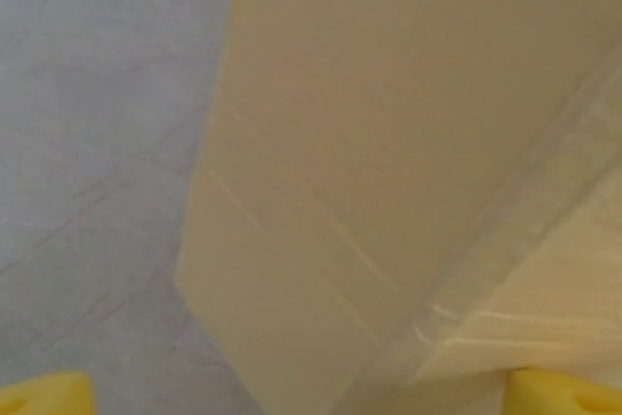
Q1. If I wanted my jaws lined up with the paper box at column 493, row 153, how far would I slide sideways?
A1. Right by 2 centimetres

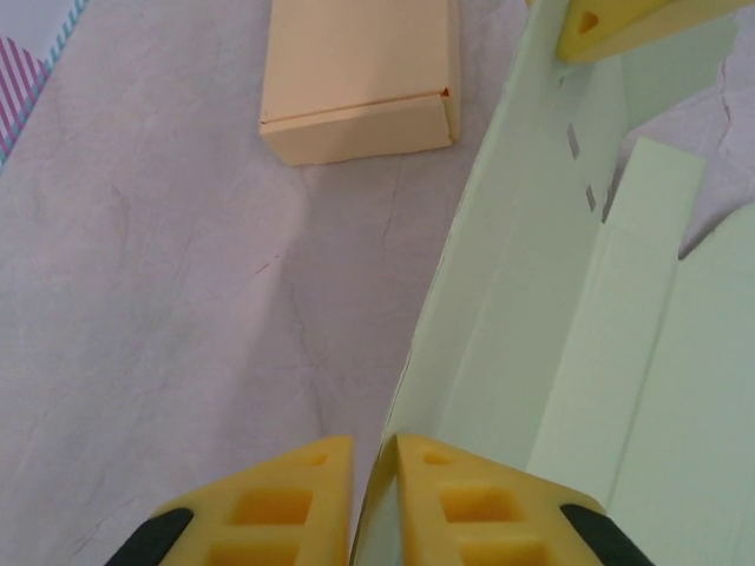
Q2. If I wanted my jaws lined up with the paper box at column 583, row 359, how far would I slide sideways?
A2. Right by 9 centimetres

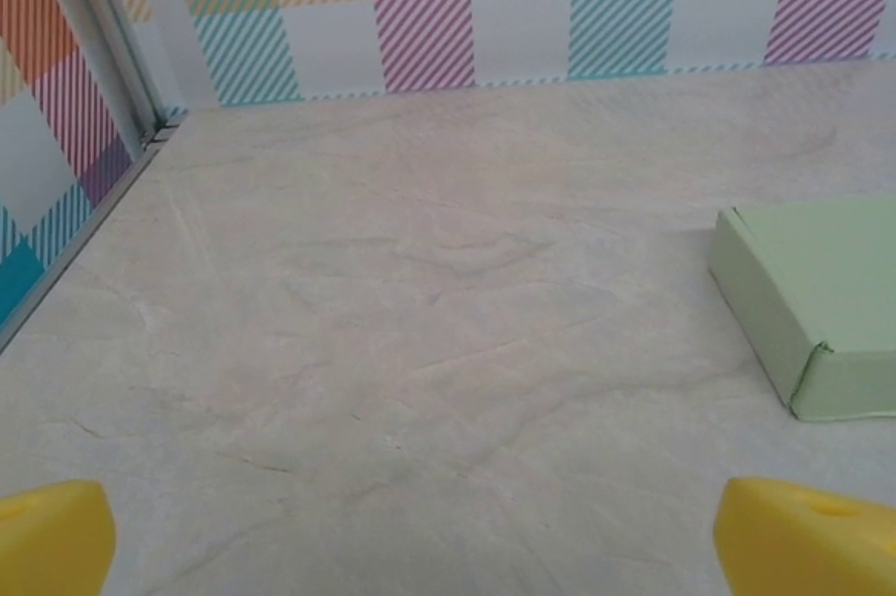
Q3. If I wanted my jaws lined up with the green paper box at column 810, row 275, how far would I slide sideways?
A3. Right by 18 centimetres

